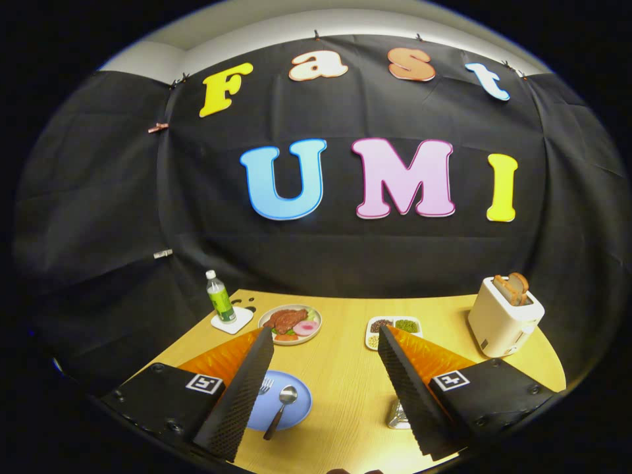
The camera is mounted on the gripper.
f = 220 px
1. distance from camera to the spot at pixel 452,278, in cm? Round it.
69 cm.
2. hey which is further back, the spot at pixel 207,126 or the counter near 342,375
The spot at pixel 207,126.
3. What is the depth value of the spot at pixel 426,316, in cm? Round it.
59 cm.
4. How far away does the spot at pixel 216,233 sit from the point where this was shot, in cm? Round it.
87 cm.
